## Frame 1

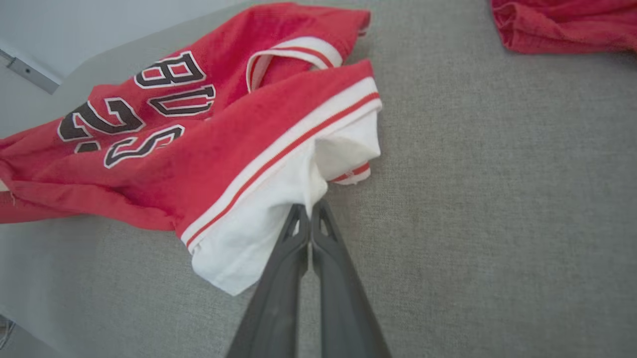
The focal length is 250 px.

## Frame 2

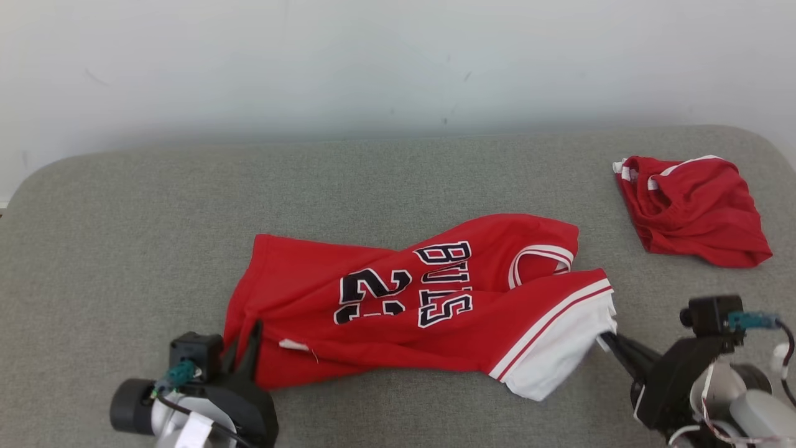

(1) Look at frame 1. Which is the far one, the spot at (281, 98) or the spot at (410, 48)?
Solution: the spot at (410, 48)
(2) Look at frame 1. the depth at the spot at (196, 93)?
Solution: 202 mm
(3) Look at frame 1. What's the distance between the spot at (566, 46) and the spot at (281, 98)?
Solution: 173 mm
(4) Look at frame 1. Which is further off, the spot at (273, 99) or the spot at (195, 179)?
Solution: the spot at (195, 179)
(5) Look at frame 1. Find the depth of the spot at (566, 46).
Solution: 138 mm
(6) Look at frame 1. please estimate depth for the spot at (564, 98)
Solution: 135 mm
